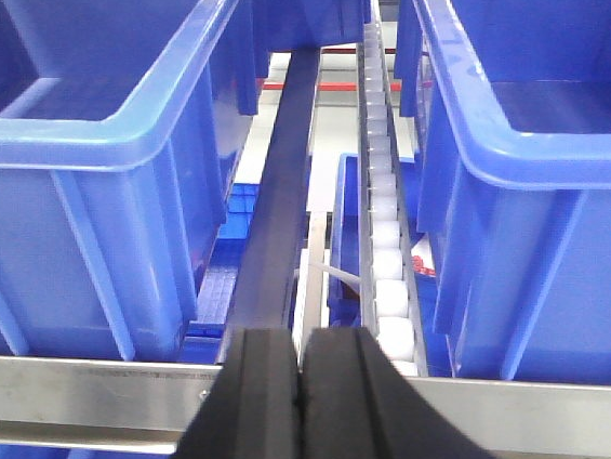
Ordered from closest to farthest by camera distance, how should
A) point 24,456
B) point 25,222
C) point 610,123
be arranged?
1. point 25,222
2. point 610,123
3. point 24,456

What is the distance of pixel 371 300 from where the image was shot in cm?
38.4

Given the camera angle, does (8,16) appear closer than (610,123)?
No

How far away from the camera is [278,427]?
3.20 inches

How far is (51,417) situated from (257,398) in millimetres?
318

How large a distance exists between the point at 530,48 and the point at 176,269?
19.32 inches

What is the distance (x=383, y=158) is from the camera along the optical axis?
21.12 inches

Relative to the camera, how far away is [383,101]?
62.8 cm

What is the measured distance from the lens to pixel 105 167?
0.733 ft

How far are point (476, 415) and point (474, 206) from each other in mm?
131

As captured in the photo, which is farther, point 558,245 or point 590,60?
point 590,60

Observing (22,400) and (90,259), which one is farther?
(22,400)

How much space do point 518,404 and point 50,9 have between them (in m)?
0.65

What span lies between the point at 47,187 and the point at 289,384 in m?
0.21

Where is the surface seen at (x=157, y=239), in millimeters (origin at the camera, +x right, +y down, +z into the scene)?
(-81, 6, 293)

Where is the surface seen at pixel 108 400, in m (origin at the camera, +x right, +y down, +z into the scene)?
(-0.122, 0.106, 0.335)

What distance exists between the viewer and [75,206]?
10.16 inches

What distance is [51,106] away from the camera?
0.62m

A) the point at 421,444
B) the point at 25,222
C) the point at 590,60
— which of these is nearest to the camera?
the point at 421,444

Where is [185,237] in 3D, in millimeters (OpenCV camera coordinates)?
(-73, 5, 323)

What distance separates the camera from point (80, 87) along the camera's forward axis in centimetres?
66.1

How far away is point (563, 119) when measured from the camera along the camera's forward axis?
569 millimetres

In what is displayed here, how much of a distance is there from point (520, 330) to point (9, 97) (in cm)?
62.0
